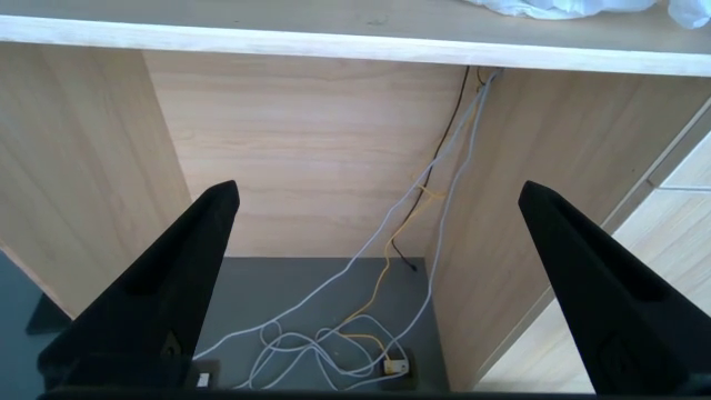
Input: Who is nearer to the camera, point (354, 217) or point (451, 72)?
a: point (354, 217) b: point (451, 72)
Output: b
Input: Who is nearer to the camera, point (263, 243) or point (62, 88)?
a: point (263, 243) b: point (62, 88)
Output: b
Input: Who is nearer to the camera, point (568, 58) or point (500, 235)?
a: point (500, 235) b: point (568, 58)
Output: b
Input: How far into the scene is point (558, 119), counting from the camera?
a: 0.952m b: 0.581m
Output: b
